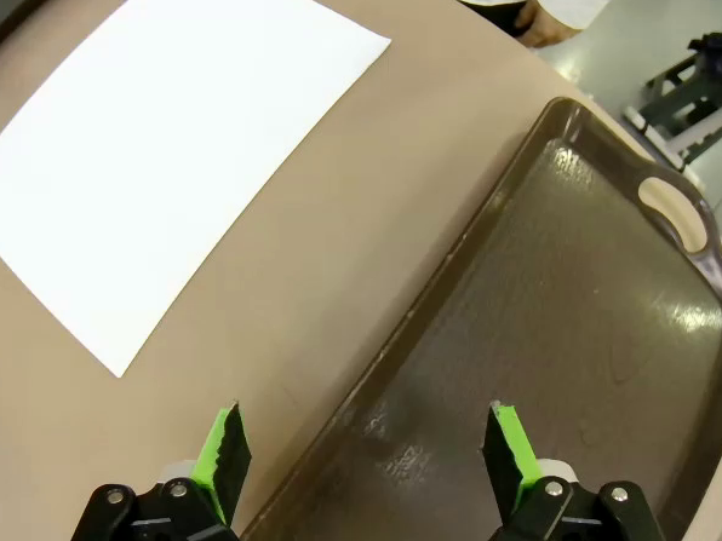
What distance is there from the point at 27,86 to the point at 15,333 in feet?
0.64

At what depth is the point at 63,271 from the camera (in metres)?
0.23

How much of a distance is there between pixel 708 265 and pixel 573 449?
0.20 metres

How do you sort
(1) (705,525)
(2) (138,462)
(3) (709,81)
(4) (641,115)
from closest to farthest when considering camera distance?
1. (2) (138,462)
2. (1) (705,525)
3. (3) (709,81)
4. (4) (641,115)

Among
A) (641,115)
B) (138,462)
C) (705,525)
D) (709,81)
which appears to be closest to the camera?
(138,462)

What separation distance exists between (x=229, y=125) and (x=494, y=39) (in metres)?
0.23

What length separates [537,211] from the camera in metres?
0.28

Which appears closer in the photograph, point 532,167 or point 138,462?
point 138,462

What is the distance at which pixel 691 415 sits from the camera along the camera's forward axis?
27.0cm

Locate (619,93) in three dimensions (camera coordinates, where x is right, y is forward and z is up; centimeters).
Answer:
(111.4, 155.7, 77.3)

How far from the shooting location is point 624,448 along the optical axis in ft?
0.84

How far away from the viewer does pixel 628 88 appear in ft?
5.18

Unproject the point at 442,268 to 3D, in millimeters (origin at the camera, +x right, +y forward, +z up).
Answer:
(44, 235, 1)

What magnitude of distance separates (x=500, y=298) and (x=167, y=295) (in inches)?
7.97

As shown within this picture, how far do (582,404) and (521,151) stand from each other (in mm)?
171

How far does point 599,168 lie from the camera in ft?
0.98

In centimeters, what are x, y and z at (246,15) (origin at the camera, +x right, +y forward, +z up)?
(-8.8, 29.0, 19.7)

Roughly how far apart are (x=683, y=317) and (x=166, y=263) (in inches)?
15.04

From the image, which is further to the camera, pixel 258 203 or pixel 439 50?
pixel 439 50

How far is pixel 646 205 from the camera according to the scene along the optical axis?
298 mm

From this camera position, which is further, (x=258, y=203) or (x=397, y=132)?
(x=397, y=132)

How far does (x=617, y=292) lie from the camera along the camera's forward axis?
279 millimetres

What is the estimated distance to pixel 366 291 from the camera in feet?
0.85
